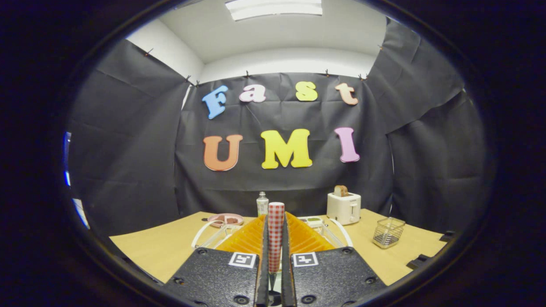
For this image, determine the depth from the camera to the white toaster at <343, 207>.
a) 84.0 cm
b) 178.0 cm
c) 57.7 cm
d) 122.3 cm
c
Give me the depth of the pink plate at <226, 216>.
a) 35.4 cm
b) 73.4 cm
b
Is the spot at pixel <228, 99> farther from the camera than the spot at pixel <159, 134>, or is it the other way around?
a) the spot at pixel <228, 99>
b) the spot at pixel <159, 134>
a
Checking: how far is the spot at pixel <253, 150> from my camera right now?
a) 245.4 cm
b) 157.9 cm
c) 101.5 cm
c
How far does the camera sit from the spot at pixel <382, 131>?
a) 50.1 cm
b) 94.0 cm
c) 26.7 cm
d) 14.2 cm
b
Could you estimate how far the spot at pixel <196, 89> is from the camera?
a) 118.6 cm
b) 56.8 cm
a
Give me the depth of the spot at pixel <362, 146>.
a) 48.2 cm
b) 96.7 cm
b
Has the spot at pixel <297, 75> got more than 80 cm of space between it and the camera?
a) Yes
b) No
a
